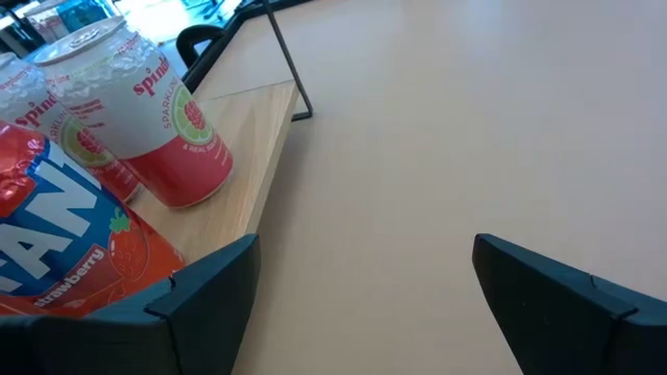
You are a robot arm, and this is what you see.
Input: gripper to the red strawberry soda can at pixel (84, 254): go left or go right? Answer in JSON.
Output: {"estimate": "left"}
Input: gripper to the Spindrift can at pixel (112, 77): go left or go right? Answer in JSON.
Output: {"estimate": "left"}
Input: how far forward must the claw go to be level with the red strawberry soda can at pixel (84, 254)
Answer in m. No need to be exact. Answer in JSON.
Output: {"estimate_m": 0.03}
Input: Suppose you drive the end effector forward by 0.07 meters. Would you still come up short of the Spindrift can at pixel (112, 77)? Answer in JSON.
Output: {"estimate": true}
